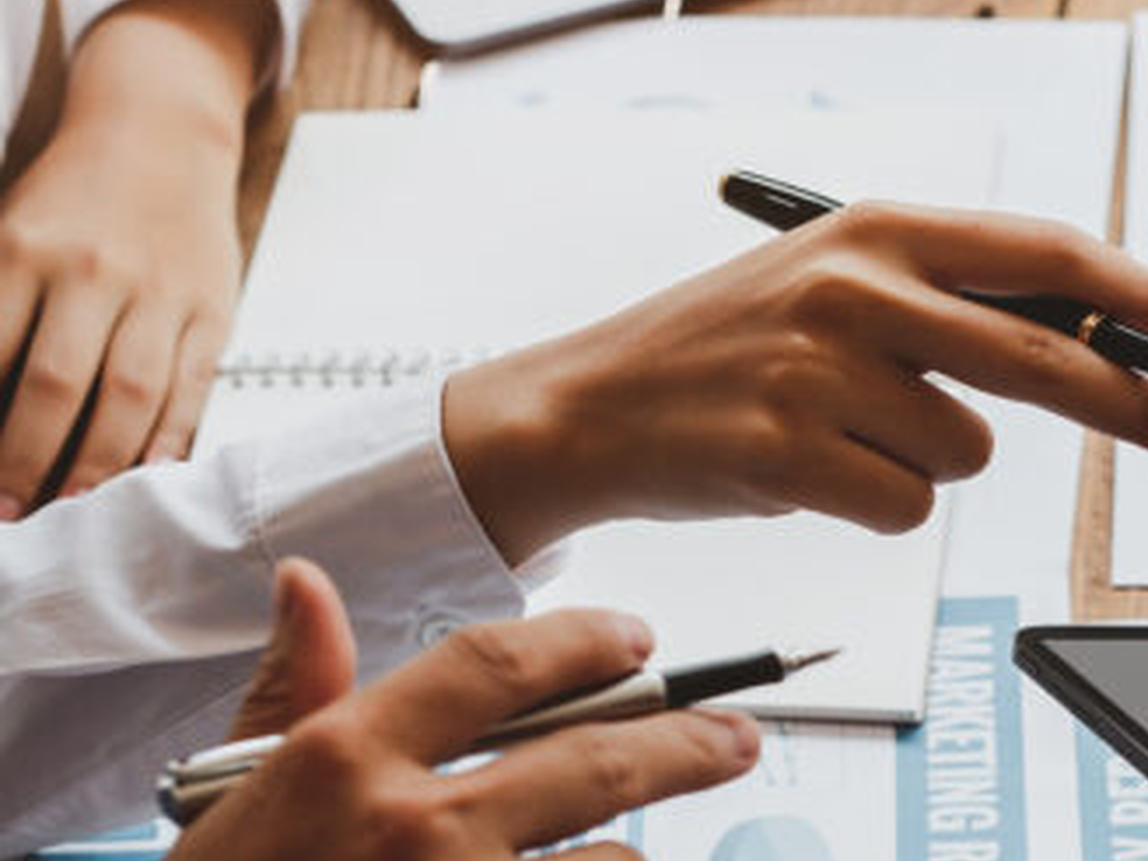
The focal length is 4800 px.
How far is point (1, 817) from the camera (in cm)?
106.2
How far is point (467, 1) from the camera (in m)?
1.311
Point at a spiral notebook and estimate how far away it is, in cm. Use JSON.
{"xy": [575, 257], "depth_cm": 122.4}
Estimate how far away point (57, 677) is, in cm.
106.2
